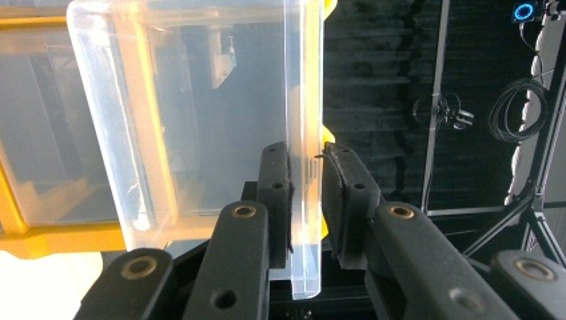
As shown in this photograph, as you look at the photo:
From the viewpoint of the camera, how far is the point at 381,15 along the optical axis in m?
1.78

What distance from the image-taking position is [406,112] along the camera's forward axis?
74.17 inches

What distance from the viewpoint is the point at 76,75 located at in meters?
0.16

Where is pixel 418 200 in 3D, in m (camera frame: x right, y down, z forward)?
(0.963, 0.290, 2.049)

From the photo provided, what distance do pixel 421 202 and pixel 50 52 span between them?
2.23 m

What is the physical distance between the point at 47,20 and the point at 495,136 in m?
1.39

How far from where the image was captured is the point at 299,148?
0.12 meters

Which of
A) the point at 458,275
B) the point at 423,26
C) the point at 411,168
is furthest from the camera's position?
the point at 411,168

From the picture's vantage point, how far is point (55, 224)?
18.4 centimetres

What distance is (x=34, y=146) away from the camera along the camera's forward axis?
0.552 ft

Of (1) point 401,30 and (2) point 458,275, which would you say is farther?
(1) point 401,30

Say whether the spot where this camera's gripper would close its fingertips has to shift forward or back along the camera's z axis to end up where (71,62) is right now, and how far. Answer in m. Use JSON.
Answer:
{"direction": "forward", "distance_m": 0.042}

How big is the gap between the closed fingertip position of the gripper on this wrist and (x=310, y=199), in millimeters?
14

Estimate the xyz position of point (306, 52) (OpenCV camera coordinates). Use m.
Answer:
(0.009, -0.040, 0.108)

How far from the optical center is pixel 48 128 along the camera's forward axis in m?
0.17

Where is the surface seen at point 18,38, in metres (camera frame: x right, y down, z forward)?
(-0.138, -0.064, 0.151)

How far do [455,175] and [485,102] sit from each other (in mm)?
530

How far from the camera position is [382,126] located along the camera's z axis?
189.3cm

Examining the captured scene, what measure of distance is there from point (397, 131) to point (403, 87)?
0.28 m

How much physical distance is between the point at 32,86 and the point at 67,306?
0.33 metres

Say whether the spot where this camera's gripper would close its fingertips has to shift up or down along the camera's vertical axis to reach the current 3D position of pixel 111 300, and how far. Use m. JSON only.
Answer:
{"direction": "down", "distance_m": 0.018}

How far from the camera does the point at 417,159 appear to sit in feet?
6.46

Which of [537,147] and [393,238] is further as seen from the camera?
[537,147]

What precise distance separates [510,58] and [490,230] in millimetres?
1278

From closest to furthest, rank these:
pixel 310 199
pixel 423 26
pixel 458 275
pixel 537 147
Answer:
1. pixel 458 275
2. pixel 310 199
3. pixel 537 147
4. pixel 423 26

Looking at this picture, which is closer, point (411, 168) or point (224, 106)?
point (224, 106)

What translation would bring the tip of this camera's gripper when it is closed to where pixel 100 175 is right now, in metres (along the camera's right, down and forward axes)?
(-0.119, 0.003, 0.062)
